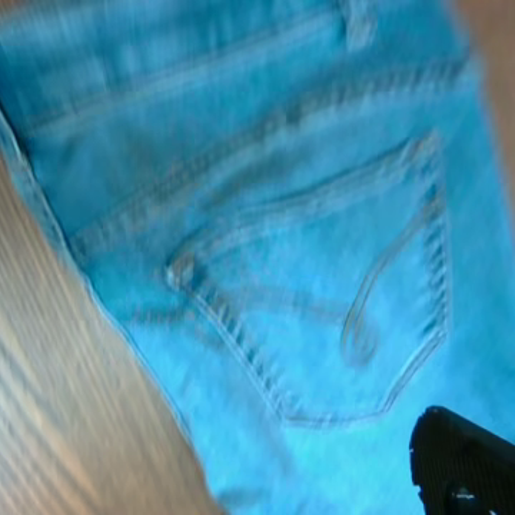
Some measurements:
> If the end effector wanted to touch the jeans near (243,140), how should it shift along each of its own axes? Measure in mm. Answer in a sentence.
I'd say 25 millimeters to the right, 22 millimeters up and 170 millimeters forward.
